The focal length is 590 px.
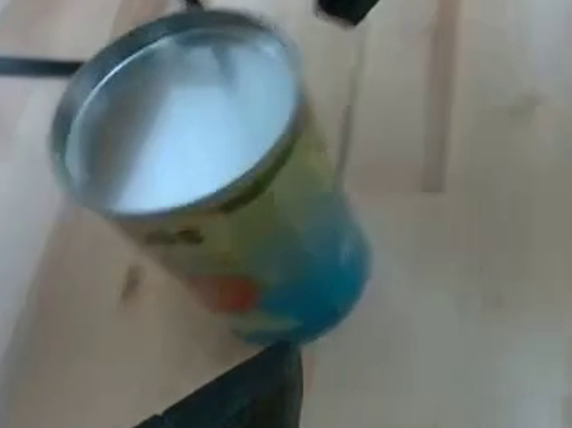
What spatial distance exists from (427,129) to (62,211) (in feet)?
0.55

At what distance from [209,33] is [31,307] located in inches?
6.07

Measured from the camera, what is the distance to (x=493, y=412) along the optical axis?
0.19 meters

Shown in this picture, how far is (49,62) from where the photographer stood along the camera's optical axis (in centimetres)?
34.7

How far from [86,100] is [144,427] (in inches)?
4.78

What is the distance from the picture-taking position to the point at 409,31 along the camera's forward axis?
0.934 ft

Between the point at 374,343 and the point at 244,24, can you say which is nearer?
the point at 244,24

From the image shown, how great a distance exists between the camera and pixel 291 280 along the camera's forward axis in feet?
0.60

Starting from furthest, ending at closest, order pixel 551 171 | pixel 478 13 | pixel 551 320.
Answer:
pixel 478 13, pixel 551 171, pixel 551 320

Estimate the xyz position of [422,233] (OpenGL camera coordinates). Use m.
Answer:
(0.054, -0.008, -0.228)

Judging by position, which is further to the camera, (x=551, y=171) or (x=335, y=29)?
(x=335, y=29)

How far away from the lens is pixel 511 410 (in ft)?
0.60

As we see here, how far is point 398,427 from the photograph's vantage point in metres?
0.19

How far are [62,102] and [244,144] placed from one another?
0.182ft

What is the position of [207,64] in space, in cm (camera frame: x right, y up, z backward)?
(-2.0, 4.0, -17.0)

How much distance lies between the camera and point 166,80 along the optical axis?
6.74 inches

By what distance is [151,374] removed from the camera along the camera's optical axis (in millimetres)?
233

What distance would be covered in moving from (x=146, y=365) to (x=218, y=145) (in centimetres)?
11.8

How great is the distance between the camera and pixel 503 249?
0.702 ft

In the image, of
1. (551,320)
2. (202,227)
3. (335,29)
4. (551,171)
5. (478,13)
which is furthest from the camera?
(335,29)

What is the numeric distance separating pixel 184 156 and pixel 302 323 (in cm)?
7.9

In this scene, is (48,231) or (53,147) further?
(48,231)

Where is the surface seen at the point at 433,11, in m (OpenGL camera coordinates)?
(0.072, 0.099, -0.287)
